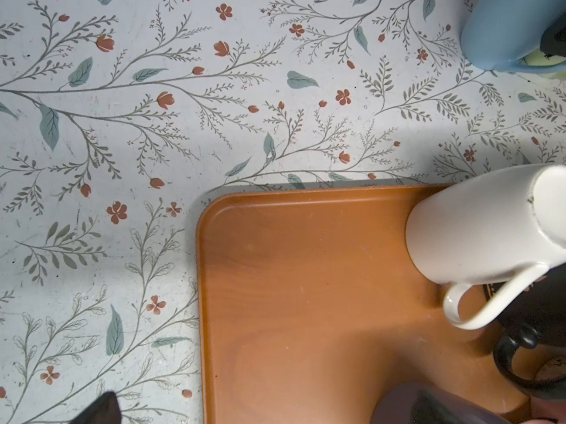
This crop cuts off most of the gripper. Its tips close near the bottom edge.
Which way is the blue mug at 518,8, left or right of the gripper jaws? Right.
If I wanted my jaws lined up with the small white ceramic mug at 515,221, how far would I slide sideways, in centimeters? 15.9 centimetres right.
Need the vertical delta between the gripper's pointing axis and the small white ceramic mug at 515,221 in gripper coordinates. Give it in centimeters. 1.6 centimetres up.
gripper pushed 50 centimetres where it points... still short of the blue mug at 518,8? (Y/N) N.
